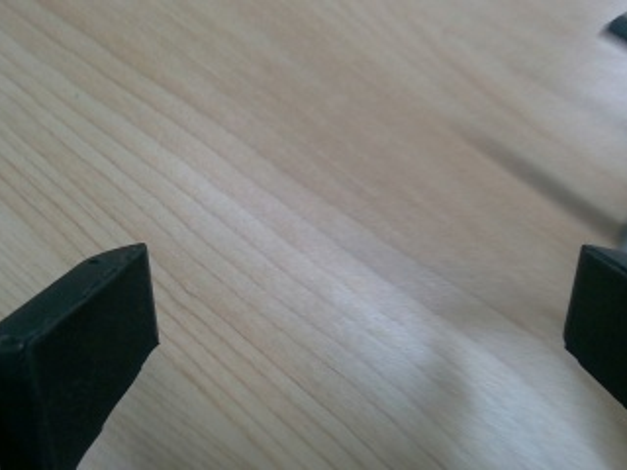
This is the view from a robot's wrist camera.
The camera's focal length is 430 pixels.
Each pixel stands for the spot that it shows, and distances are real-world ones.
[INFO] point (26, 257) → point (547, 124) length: 20.4 cm
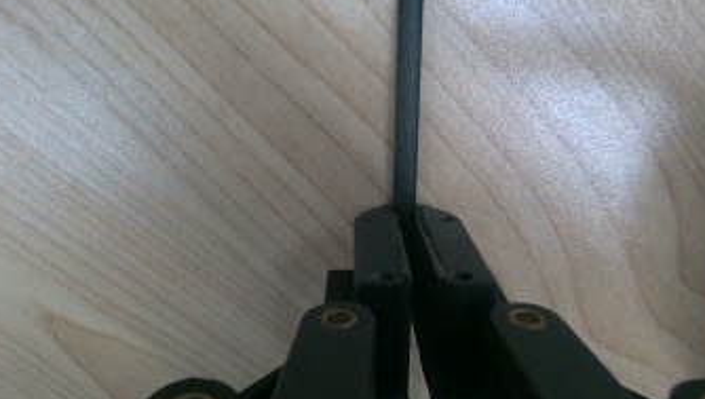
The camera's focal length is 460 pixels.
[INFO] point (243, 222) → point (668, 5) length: 10.0 cm
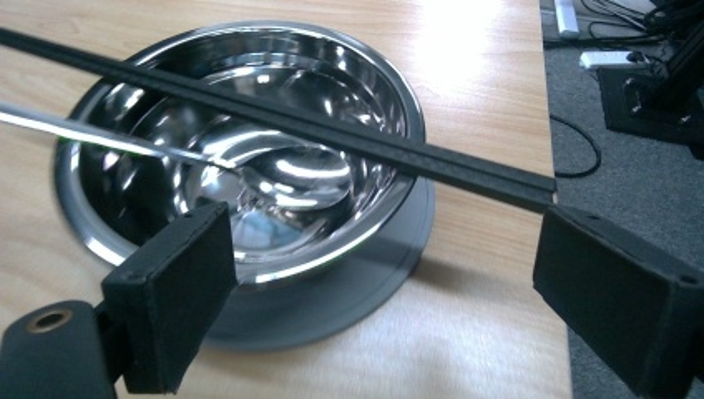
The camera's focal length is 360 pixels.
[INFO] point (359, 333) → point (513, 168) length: 8.5 cm
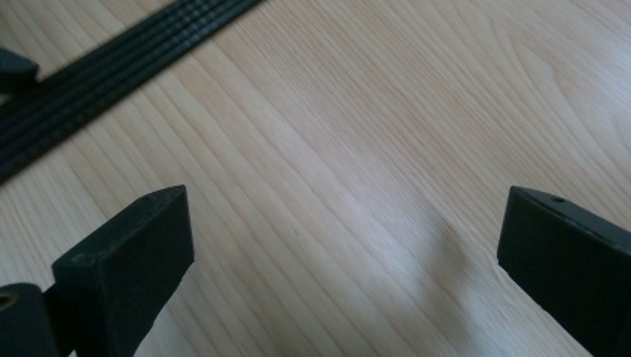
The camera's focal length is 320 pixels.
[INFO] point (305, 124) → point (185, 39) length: 6.5 cm
